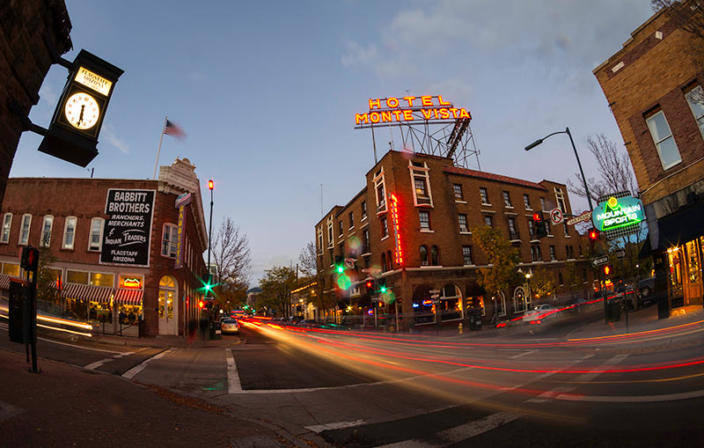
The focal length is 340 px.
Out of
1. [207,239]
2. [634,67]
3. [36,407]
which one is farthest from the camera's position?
[207,239]

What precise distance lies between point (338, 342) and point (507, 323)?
1485 centimetres

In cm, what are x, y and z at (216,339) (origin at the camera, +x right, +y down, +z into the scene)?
(-1038, 880, 2630)

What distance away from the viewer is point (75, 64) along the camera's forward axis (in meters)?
6.19

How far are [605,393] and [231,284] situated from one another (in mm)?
37348

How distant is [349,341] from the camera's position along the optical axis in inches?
921

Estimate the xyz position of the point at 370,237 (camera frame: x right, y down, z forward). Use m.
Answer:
(2.19, 1.52, 39.78)

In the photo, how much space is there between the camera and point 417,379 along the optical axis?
9.52 m

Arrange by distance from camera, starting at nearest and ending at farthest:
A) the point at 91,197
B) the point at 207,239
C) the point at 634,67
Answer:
the point at 634,67, the point at 91,197, the point at 207,239

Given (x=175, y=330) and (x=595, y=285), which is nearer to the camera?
(x=175, y=330)

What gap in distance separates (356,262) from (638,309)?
90.1 ft

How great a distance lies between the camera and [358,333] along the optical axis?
106 feet

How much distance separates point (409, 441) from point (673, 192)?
612 inches

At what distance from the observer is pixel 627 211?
43.1ft

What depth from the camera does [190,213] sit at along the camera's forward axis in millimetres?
30062

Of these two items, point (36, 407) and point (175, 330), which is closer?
point (36, 407)

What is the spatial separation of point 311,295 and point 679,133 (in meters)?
46.0

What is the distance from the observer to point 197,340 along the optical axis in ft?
82.3

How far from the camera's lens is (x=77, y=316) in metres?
22.2

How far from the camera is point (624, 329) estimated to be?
1541 cm

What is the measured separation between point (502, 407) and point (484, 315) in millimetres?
32519

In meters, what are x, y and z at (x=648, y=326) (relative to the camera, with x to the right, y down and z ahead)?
(12.39, 4.31, 14.41)

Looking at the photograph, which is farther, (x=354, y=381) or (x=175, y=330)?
(x=175, y=330)
